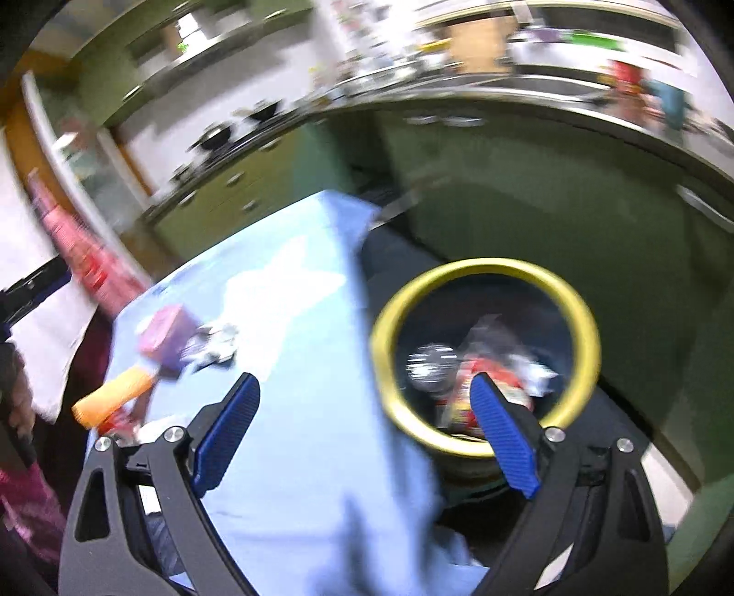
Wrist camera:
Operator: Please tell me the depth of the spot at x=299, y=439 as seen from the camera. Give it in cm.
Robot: approx. 21 centimeters
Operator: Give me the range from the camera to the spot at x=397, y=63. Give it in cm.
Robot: approx. 114 centimeters
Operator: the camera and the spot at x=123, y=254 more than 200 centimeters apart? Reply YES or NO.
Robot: NO
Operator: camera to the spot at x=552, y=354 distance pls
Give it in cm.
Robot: approx. 28 centimeters
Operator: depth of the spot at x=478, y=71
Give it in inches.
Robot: approx. 33 inches
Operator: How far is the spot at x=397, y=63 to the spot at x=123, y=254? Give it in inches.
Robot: approx. 70 inches
